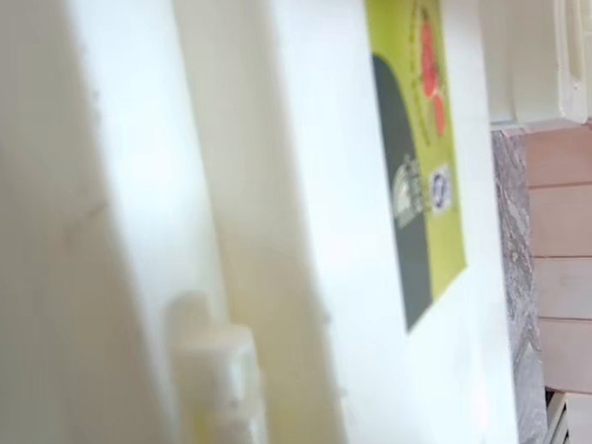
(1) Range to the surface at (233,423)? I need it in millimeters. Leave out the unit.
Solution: 73
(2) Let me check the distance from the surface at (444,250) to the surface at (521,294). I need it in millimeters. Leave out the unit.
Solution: 434
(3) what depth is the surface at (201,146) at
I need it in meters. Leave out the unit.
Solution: 0.072
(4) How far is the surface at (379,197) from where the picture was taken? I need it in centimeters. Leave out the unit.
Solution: 8.6
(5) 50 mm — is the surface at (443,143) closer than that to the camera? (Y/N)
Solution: N
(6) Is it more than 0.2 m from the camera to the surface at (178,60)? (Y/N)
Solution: N
